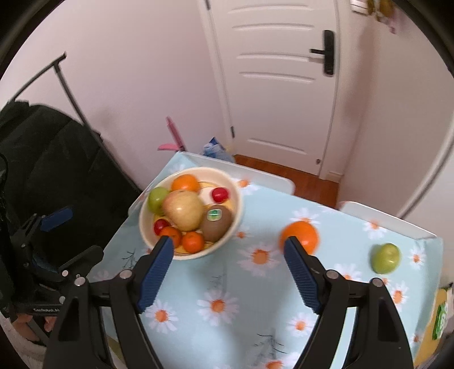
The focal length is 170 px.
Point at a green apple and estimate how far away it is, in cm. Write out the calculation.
Position in the image: (158, 197)
Edge pixels: (153, 213), (160, 186)
Size in pixels = √((160 - 153)² + (213 - 186)²) = 28 px
Real size ≈ 5.2 cm
Distance = focal length · real size / size in pixels = 170 · 5.2 / 28 = 31.6 cm
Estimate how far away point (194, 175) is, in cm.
37.2
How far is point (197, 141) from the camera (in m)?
1.146
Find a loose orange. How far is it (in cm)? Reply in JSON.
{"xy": [301, 233], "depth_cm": 22.6}
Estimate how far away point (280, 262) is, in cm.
25.1
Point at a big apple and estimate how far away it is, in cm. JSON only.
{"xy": [183, 209], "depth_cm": 25.8}
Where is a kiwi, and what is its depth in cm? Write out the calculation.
Position in the image: (217, 222)
Edge pixels: (209, 242), (223, 205)
Size in pixels = √((223 - 209)² + (242 - 205)²) = 40 px
Real size ≈ 6.3 cm
Distance = focal length · real size / size in pixels = 170 · 6.3 / 40 = 26.8 cm
